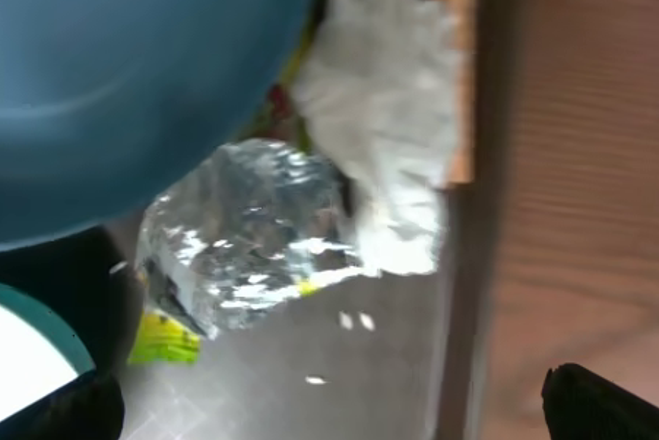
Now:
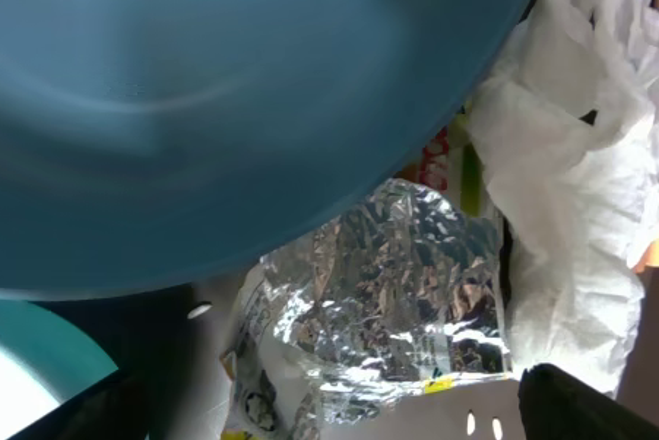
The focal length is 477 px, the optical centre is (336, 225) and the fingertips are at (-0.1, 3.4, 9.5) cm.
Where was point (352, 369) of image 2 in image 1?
[244, 287]
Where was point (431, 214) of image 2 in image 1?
[285, 164]
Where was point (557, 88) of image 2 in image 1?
[351, 62]
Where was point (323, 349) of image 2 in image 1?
[219, 275]
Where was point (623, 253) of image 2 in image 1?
[425, 173]
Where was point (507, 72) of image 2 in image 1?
[316, 54]
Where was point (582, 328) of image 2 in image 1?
[403, 228]
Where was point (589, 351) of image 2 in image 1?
[411, 244]
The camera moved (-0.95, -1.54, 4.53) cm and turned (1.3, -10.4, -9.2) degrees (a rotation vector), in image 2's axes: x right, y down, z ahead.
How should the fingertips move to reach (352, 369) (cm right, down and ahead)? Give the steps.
Same point in image 1: (244, 287)
Lens distortion: small
With the camera's turn undone = (244, 287) rotated by (-1.3, 10.4, 9.2) degrees = (322, 288)
Parallax in y = 288 - 369 = -81 px
Pixels from centre = 288 - 225 = 63 px
Depth = (focal length * move down - pixels from centre * move ahead) / parallax = (477 * (-1.54) - 63 * 4.53) / (-81) = (-734.58 - 285.39) / (-81) = -1019.97 / (-81) = 12.6 cm
Right of the camera = (x - centre x) * depth / focal length = (352 - 336) * 12.6 / 477 = 0.4 cm
Down from the camera = (y - centre y) * depth / focal length = (369 - 225) * 12.6 / 477 = 3.8 cm
Offset = (right, down, depth) - fingertips = (0.4, 3.8, 12.6) - (-0.1, 3.4, 9.5) = (0.5, 0.4, 3.1) cm
Between the fingers? no
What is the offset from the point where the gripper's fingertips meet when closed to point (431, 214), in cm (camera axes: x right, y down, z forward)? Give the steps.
Same point in image 1: (285, 164)
Lens distortion: small
With the camera's turn undone = (285, 164) rotated by (-1.3, 10.4, 9.2) degrees = (381, 175)
Parallax in x = 381 - 431 = -50 px
Pixels from centre = 381 - 336 = 45 px
Depth = (focal length * move right - pixels from centre * move ahead) / parallax = (477 * (-0.95) - 45 * 4.53) / (-50) = (-453.15 - 203.85) / (-50) = -657 / (-50) = 13.1 cm
Right of the camera = (x - centre x) * depth / focal length = (431 - 336) * 13.1 / 477 = 2.6 cm
Down from the camera = (y - centre y) * depth / focal length = (214 - 225) * 13.1 / 477 = -0.3 cm
Offset = (right, down, depth) - fingertips = (2.6, -0.3, 13.1) - (-0.1, 3.4, 9.5) = (2.7, -3.7, 3.6) cm
Between the fingers? no
